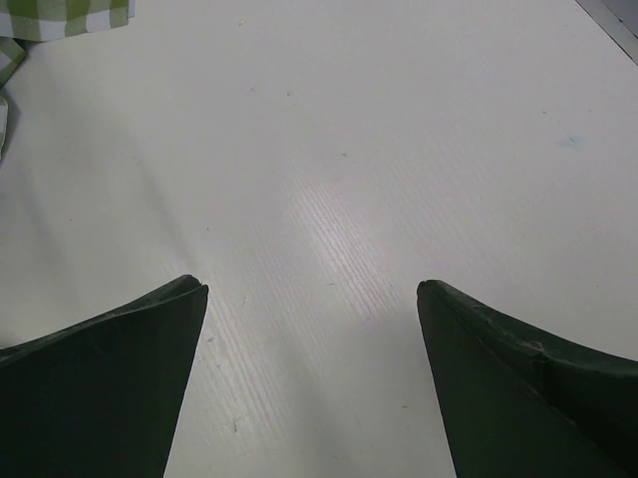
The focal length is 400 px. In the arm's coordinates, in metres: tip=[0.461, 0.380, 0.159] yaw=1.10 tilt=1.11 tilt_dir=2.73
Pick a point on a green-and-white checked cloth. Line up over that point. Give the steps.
Green-and-white checked cloth: at (34, 20)
Spot straight below the gripper: (339, 311)
Gap right in the picture ≈ -0.289 m
Gap up in the picture ≈ 0.277 m
Picture right, in the arm's axes = (cos(yaw), sin(yaw)) = (cos(1.10), sin(1.10)) = (0.454, 0.891)
Picture up, in the arm's axes = (-sin(yaw), cos(yaw)) = (-0.891, 0.454)
Move = gap right × picture right + gap up × picture up = -0.289 × (0.454, 0.891) + 0.277 × (-0.891, 0.454) = (-0.378, -0.132) m
Goal = tip + move = (0.461, 0.380) + (-0.378, -0.132) = (0.083, 0.248) m
Distance to move = √((-0.378)² + (-0.132)²) = 0.400 m
Lined up before moving (within 0.02 m)? 0.400 ≥ 0.02, so no
